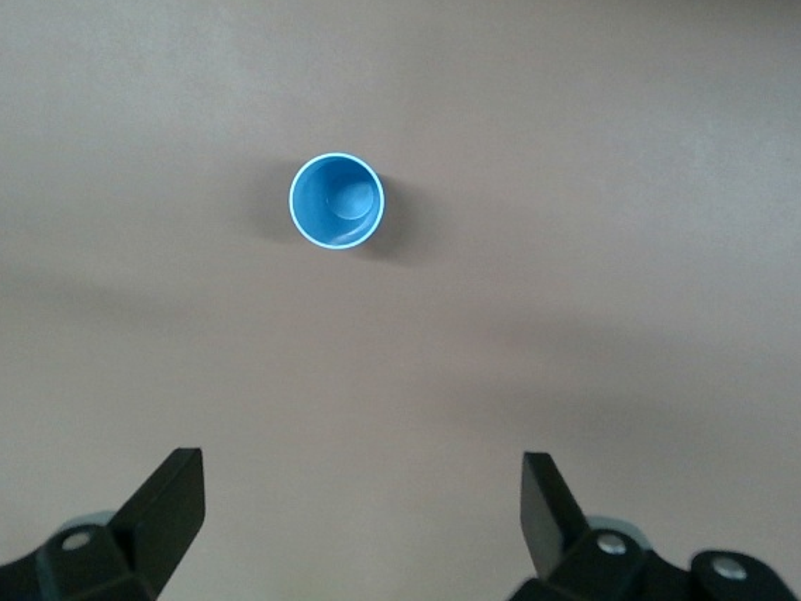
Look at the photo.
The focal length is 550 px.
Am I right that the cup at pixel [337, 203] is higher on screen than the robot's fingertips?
Yes
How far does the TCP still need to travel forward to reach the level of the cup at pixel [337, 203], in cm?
40.5 cm
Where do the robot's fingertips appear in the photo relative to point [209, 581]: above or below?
Above
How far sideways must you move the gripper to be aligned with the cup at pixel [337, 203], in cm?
Left 5.3 cm
